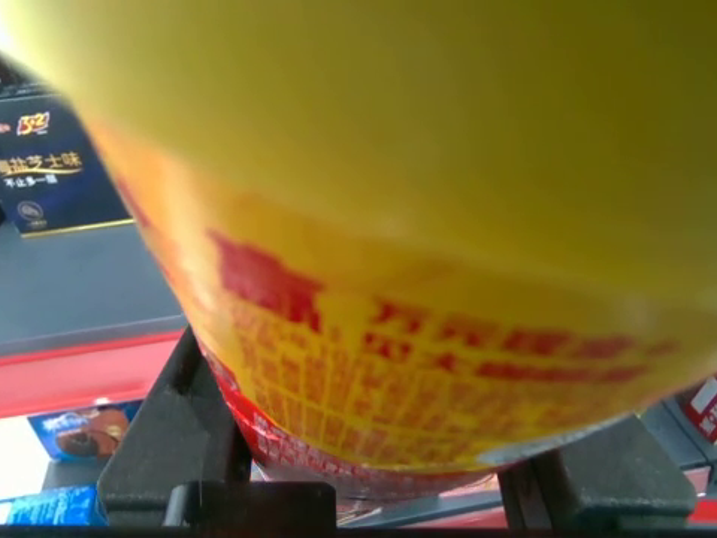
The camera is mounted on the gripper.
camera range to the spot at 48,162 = 31.3 centimeters
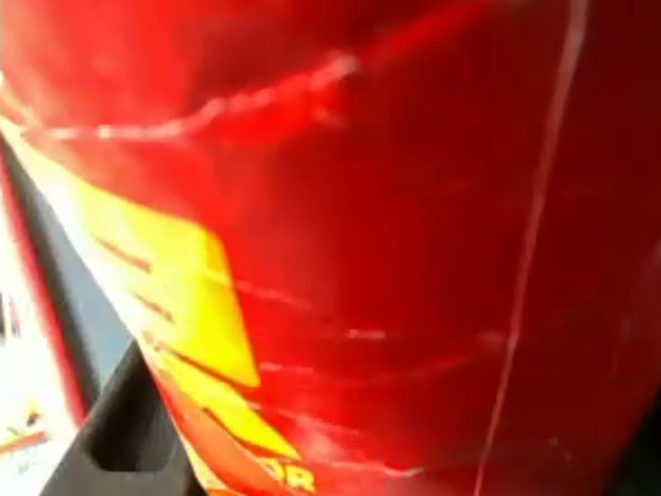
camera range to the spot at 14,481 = 104.5 centimeters
